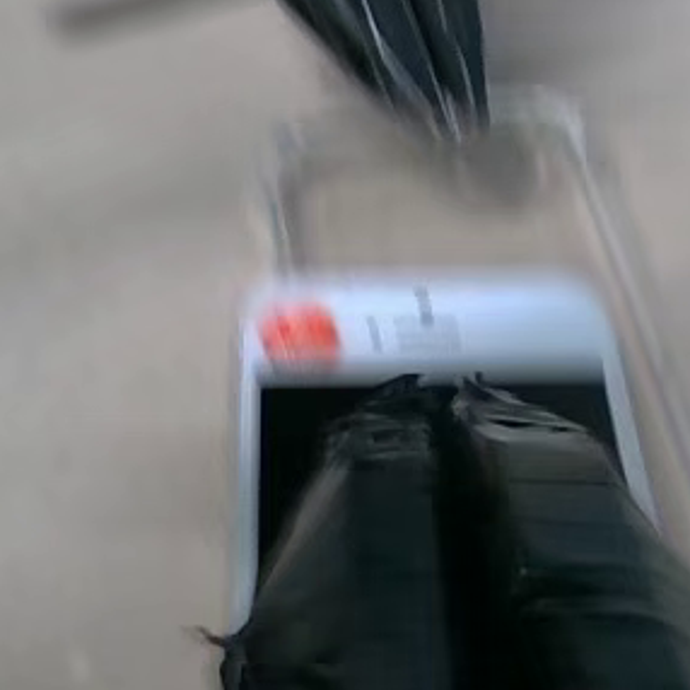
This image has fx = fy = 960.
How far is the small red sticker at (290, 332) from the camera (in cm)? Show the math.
Real size ≈ 1.2 cm
Edge pixels: (259, 332), (336, 332)
Size in pixels = 336 - 259 = 77 px
Distance = focal length · real size / size in pixels = 960 · 1.2 / 77 = 15.0 cm
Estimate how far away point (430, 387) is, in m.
0.094
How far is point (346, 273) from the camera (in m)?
0.159
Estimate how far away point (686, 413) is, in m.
0.145
